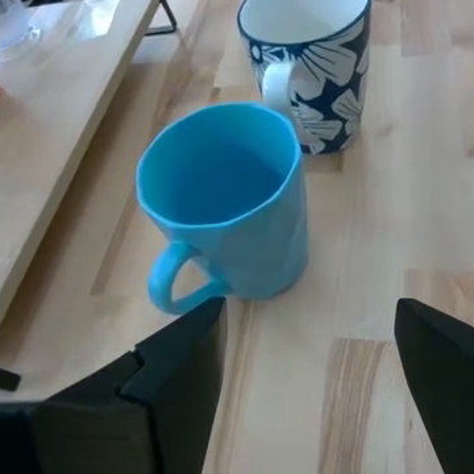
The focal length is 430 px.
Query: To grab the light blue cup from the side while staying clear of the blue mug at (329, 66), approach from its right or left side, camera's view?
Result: left
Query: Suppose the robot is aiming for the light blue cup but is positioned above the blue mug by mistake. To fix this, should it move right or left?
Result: left
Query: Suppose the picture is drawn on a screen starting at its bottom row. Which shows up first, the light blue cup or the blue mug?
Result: the light blue cup
